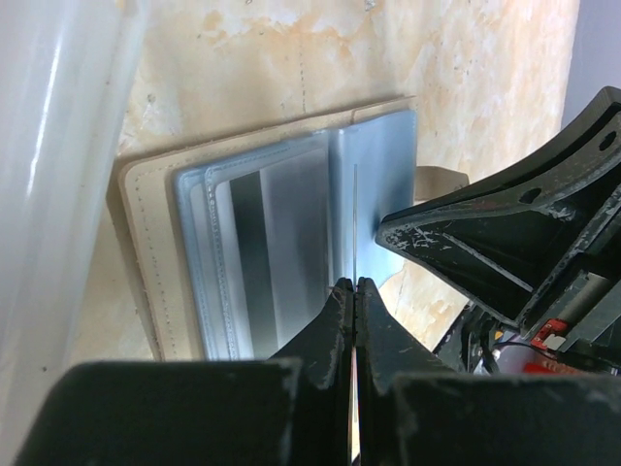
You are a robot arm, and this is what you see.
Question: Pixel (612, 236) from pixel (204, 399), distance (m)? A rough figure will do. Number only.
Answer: 0.17

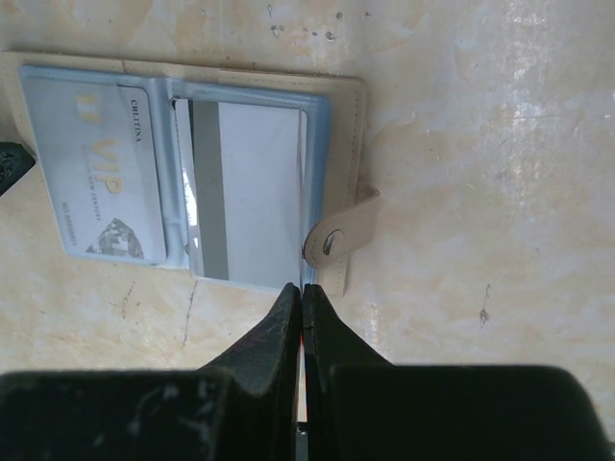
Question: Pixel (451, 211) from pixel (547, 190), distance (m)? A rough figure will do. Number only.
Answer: 0.04

